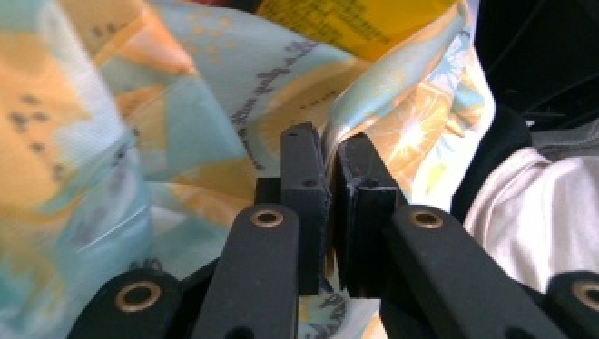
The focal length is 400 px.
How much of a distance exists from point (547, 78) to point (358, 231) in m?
0.46

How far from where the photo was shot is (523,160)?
318mm

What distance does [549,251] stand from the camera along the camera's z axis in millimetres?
230

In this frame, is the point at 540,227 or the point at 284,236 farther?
the point at 540,227

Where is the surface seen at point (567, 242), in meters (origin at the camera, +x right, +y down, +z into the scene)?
(0.151, 0.041, 0.230)

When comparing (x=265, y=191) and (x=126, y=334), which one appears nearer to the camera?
(x=126, y=334)

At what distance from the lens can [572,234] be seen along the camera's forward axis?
23.2 centimetres

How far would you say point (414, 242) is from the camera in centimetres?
6.8

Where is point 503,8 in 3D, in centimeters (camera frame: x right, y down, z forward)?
(22.3, -17.7, 43.1)

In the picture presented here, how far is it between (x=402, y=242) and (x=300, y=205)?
20 millimetres

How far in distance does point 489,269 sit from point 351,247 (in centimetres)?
2.7

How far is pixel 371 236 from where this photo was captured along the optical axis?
81 mm

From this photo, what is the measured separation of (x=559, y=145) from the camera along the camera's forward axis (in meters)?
0.38

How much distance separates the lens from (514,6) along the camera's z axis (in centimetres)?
42.4

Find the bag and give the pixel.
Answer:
(78, 116)

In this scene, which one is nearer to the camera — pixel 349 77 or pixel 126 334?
pixel 126 334

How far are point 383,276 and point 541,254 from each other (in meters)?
0.19

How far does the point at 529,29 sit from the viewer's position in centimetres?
41.3
